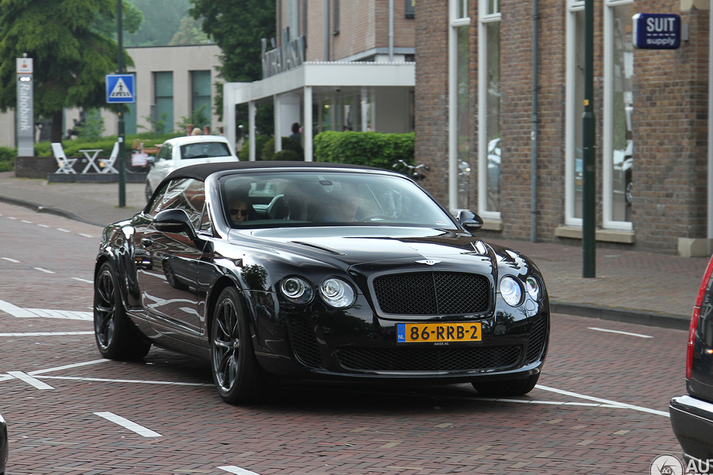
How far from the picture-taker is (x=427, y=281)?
257 inches

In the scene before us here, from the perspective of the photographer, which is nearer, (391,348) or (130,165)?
(391,348)

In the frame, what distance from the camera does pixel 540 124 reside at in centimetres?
1958

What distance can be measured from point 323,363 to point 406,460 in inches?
42.7

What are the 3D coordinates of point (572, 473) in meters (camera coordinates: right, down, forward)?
(0.98, 1.08, 5.30)

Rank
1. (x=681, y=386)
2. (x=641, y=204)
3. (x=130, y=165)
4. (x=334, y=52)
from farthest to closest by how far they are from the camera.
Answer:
(x=130, y=165) > (x=334, y=52) > (x=641, y=204) > (x=681, y=386)

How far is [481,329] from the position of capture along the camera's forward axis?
21.5ft

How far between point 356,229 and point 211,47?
2813 inches

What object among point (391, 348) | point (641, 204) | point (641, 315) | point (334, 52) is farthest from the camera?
point (334, 52)

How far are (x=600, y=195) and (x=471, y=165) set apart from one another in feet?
12.4

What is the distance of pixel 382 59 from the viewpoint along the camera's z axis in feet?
107

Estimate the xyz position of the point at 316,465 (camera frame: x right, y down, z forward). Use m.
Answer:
(-0.19, 1.06, 5.44)

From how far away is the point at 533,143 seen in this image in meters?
19.5

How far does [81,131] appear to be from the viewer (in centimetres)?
6981

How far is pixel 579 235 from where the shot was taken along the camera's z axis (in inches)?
732

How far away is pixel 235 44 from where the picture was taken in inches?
2187

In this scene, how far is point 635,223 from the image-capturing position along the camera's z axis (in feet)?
57.4

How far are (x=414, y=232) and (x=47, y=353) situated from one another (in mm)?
3282

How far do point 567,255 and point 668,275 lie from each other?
3030 mm

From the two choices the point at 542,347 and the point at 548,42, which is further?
the point at 548,42

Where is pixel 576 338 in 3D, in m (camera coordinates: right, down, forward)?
(1.92, 0.88, 10.13)

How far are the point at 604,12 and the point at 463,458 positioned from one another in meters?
13.7

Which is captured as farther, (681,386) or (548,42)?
(548,42)
